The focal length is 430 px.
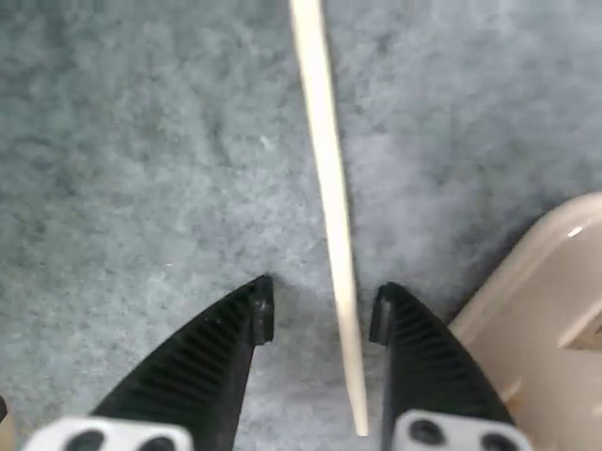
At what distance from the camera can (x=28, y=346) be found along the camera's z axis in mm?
161

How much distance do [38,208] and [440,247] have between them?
12.3 cm

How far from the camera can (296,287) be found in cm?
13.9

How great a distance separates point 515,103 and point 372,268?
0.06m

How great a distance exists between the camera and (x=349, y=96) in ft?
0.35

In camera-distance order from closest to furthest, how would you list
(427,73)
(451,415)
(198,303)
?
(451,415) → (427,73) → (198,303)

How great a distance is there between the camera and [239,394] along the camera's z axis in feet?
0.34

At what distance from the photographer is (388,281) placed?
0.13 meters

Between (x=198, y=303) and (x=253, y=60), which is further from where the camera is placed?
(x=198, y=303)

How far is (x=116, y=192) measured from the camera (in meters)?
0.13

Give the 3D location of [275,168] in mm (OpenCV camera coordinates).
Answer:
(-6, -15, 119)

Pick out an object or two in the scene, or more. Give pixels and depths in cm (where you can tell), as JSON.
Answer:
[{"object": "basket", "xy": [541, 292]}, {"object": "chopstick", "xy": [324, 188], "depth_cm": 11.8}]

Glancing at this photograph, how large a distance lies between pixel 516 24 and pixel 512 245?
2.45 inches

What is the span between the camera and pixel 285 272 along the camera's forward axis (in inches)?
5.37

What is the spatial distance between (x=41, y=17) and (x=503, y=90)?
115 millimetres

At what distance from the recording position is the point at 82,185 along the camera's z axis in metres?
0.13

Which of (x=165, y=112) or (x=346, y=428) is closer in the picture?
(x=165, y=112)

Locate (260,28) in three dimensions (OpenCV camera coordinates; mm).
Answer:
(-9, -46, 102)
